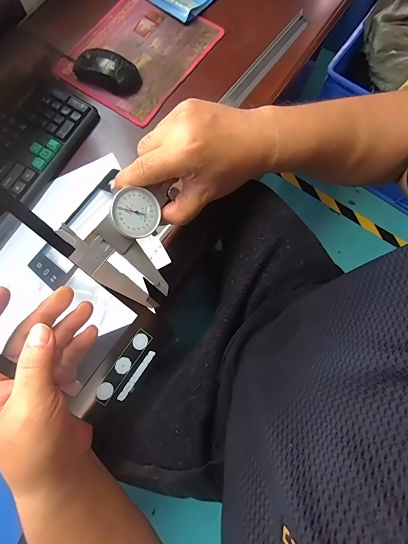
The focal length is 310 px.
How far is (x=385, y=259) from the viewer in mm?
305

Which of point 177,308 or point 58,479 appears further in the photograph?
point 177,308

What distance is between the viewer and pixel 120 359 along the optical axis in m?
0.27

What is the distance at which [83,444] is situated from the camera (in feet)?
0.79

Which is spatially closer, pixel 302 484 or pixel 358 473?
pixel 358 473

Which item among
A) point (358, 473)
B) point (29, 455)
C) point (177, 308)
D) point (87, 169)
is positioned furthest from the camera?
point (177, 308)

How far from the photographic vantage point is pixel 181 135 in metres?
0.23

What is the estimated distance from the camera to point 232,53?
557mm

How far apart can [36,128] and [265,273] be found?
45.2 cm

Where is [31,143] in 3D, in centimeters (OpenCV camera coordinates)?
(-27.4, -20.3, 47.1)

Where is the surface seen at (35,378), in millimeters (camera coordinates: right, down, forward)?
(-113, 71, 207)

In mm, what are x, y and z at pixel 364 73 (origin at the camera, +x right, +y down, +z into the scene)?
(478, -594, 921)

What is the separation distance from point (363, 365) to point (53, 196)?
462mm

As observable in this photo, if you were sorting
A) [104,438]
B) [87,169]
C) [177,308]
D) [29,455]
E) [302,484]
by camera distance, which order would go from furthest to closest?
1. [177,308]
2. [104,438]
3. [87,169]
4. [302,484]
5. [29,455]

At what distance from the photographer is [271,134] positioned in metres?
0.26

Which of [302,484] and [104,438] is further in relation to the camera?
[104,438]

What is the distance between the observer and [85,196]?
48.0 centimetres

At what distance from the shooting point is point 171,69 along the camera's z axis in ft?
1.73

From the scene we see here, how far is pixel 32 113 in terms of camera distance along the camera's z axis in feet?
1.57

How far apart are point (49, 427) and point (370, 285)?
0.30 meters

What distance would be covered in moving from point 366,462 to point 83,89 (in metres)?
0.62

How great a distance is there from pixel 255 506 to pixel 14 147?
555 millimetres

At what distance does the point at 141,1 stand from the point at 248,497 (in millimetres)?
787
